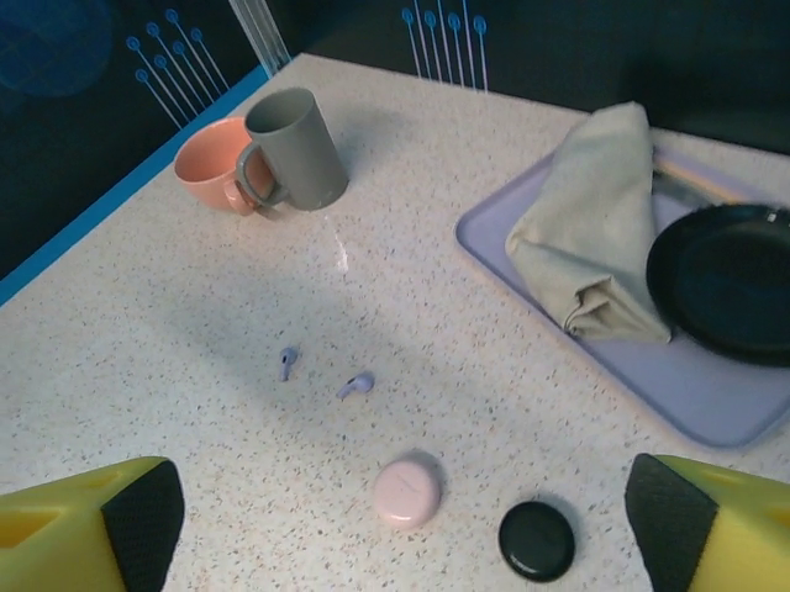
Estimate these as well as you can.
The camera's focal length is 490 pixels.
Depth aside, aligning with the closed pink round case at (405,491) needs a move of 4 mm to the right and 205 mm down.
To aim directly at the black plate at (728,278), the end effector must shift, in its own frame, down.
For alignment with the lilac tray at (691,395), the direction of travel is right.
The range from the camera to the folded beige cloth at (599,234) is 430 mm.
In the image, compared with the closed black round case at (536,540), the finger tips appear higher.
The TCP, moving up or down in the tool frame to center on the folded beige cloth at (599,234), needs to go 65 mm down.
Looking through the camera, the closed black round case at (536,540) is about 310 mm away.
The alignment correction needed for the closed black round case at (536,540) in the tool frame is 88 mm to the right and 204 mm down.
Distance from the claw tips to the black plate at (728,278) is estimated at 392 mm.
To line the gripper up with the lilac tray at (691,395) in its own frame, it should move 213 mm to the right and 144 mm down.
